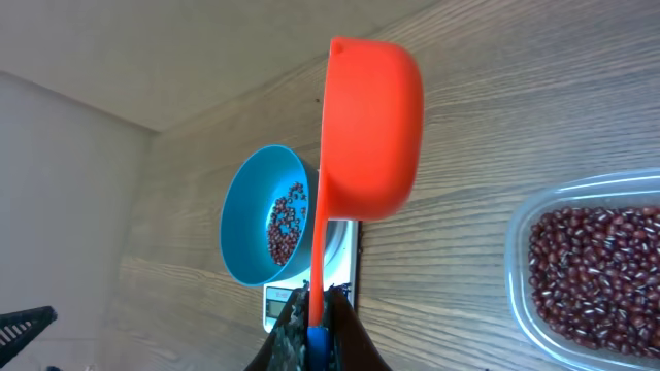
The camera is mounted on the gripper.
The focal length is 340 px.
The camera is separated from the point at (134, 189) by 100 cm.
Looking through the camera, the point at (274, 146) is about 40 cm away.
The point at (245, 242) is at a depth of 45 cm.
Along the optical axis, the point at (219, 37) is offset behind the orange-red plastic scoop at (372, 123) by 46 cm.
